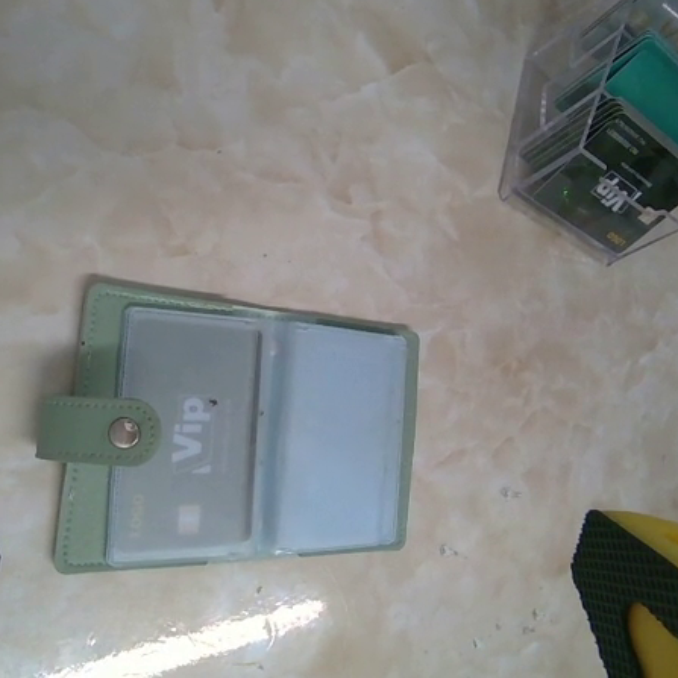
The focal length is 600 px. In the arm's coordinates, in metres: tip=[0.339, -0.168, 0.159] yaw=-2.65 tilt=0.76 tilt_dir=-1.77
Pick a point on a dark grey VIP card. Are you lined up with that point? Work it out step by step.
Dark grey VIP card: at (188, 363)
Spot straight below the gripper: (98, 454)
Error right in the picture ≈ 0.039 m
Error up in the picture ≈ 0.031 m
Picture right, in the arm's axes = (cos(yaw), sin(yaw)) = (cos(-2.65), sin(-2.65)) = (-0.882, -0.472)
Picture up, in the arm's axes = (-sin(yaw), cos(yaw)) = (0.472, -0.882)
Move = error right × picture right + error up × picture up = 0.039 × (-0.882, -0.472) + 0.031 × (0.472, -0.882) = (-0.020, -0.046) m
Goal = tip + move = (0.339, -0.168) + (-0.020, -0.046) = (0.319, -0.214) m
Length of the move = √((-0.020)² + (-0.046)²) = 0.050 m
Lined up (within 0.02 m)? 0.050 ≥ 0.02, so no
